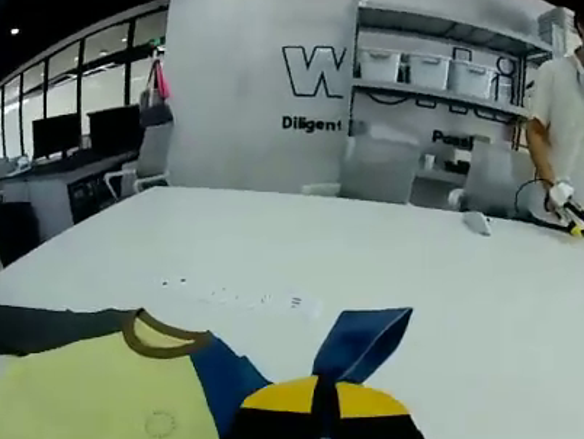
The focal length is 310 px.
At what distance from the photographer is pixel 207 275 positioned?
517 millimetres

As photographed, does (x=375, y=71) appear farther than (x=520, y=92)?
No

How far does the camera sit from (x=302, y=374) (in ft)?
1.029

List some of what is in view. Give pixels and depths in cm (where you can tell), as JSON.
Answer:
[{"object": "blue sleeve", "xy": [361, 340]}, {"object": "tabletop", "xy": [491, 313], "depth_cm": 40.2}]

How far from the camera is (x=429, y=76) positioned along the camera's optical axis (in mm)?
1716

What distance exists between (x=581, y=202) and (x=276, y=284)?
41.00 inches

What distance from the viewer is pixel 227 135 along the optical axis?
8.675ft

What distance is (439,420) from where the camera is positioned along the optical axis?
23.6 cm

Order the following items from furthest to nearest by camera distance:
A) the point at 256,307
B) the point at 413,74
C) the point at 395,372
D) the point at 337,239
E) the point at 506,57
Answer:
the point at 506,57, the point at 413,74, the point at 337,239, the point at 256,307, the point at 395,372

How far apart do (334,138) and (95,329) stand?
7.949 ft

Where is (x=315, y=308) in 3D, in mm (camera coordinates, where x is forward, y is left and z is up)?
(434, -34, -130)

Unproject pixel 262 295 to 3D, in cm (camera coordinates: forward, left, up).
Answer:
(46.4, 4.7, -11.7)

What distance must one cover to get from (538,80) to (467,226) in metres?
0.709

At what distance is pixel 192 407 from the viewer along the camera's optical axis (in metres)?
0.256

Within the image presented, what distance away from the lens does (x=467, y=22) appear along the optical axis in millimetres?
1514

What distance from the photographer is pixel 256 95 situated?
250.9 cm

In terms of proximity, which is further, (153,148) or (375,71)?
(153,148)

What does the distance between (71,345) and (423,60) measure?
216.4 centimetres
